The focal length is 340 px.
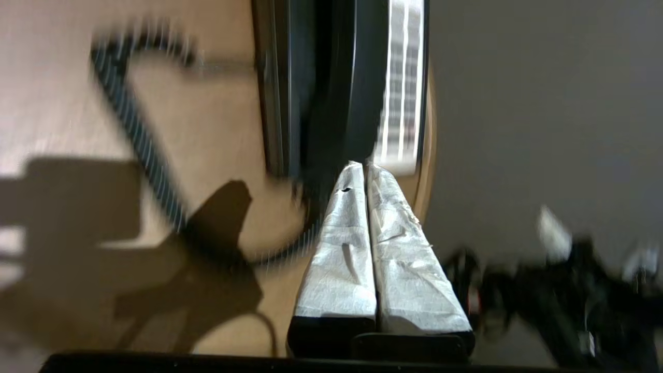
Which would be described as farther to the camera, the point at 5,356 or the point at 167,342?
the point at 167,342

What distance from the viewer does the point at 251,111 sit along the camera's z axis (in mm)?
232

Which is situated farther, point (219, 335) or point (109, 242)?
point (219, 335)

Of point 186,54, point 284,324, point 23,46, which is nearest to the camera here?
point 23,46

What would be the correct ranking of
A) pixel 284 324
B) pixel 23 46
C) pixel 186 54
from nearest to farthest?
pixel 23 46 < pixel 186 54 < pixel 284 324

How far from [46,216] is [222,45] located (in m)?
0.139

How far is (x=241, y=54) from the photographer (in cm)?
22.4

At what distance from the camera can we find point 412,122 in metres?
0.298

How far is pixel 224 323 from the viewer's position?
239mm

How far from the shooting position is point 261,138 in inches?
9.43

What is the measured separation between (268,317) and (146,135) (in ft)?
0.524

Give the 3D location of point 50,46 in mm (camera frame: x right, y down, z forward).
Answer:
(-138, -71, 160)

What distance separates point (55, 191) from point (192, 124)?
3.12 inches

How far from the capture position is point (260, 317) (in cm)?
25.8

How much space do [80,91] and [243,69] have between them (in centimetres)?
9.4

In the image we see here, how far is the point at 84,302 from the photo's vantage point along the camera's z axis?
0.179 meters

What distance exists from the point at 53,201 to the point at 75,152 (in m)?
0.027

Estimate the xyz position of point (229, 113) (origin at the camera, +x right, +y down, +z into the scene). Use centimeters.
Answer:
(-7.0, -5.3, 22.3)

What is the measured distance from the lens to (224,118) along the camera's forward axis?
222mm

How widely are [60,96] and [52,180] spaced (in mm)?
42

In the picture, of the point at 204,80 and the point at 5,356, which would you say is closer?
the point at 5,356

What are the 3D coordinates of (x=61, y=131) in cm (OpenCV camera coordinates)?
(-13.7, -3.1, 16.5)

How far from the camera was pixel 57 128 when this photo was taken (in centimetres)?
16.4
